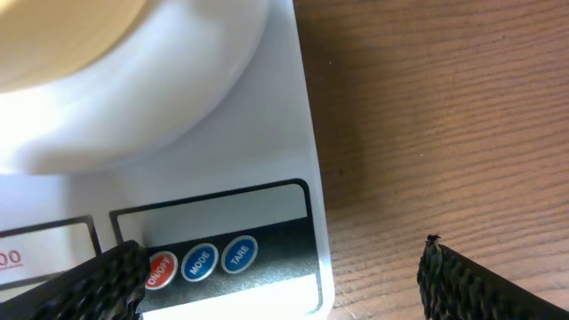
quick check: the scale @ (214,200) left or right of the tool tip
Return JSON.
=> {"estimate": "left"}
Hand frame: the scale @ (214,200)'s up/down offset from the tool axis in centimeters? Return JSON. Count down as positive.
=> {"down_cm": -1.7}
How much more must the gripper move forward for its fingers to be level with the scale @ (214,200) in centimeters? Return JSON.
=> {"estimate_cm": 1.1}
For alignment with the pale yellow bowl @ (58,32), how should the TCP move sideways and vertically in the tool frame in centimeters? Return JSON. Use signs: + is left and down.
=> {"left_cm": 5.3, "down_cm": -7.0}
